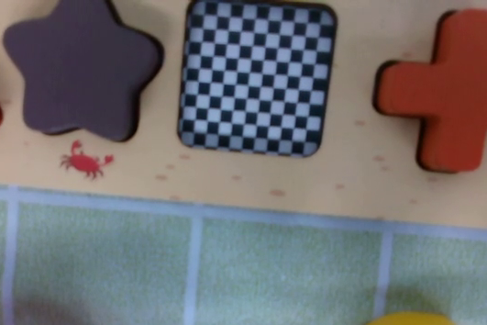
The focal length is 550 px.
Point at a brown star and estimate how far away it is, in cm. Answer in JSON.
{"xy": [82, 65], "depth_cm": 13.3}
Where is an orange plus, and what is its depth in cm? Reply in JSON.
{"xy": [443, 87], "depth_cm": 12.6}
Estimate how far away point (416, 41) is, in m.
0.135
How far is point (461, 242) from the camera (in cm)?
15.1
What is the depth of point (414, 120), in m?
0.135
